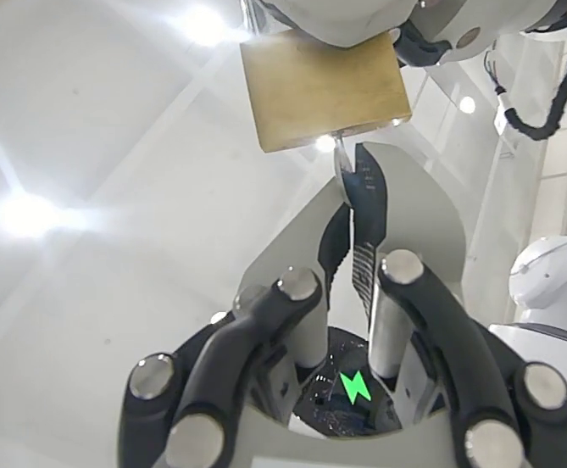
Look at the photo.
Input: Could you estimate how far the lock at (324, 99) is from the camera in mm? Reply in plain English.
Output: Roughly 127 millimetres from the viewpoint.
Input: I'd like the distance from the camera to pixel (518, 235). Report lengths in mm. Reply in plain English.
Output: The camera is 5006 millimetres from pixel (518, 235).
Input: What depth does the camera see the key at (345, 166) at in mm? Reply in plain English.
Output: It's about 136 millimetres away.
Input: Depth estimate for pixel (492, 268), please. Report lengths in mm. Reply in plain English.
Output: Roughly 4439 millimetres.
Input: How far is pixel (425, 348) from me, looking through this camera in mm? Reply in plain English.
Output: About 90 millimetres from the camera.
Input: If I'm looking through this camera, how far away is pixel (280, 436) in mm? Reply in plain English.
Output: The camera is 77 millimetres from pixel (280, 436).
